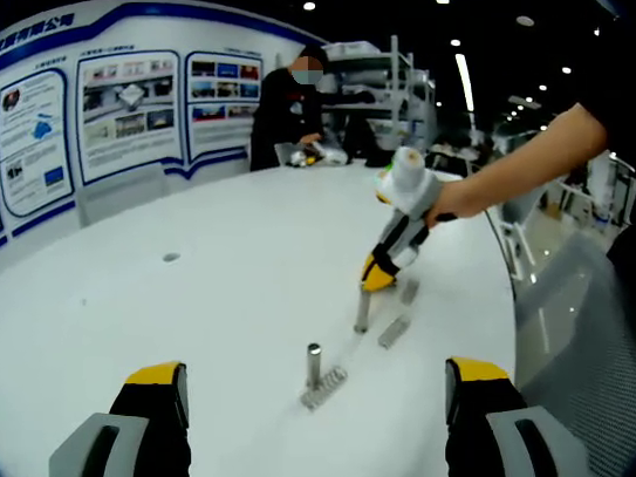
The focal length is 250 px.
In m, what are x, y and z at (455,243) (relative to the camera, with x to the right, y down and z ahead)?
(0.317, 0.008, 0.513)

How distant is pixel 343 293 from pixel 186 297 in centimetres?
23.9

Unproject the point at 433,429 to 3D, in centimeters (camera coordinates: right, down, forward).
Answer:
(10.9, 17.5, 16.1)

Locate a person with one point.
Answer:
(287,108)

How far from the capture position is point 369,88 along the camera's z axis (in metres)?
2.188

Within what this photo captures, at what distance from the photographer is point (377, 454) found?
147mm

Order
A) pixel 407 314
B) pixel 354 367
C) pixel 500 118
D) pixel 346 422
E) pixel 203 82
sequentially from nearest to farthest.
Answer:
pixel 346 422
pixel 354 367
pixel 407 314
pixel 203 82
pixel 500 118

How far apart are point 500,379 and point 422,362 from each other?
0.191 metres

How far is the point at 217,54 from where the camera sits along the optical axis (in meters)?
1.817

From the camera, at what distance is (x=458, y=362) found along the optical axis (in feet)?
0.293

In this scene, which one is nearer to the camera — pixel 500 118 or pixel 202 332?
pixel 202 332

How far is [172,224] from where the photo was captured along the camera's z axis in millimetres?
607

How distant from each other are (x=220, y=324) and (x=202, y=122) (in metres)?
2.324

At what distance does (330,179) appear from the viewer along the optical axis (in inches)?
42.23

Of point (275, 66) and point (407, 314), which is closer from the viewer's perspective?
point (407, 314)

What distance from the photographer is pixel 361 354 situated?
0.254 m

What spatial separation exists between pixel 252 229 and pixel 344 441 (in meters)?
0.487

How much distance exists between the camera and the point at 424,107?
2.938 meters
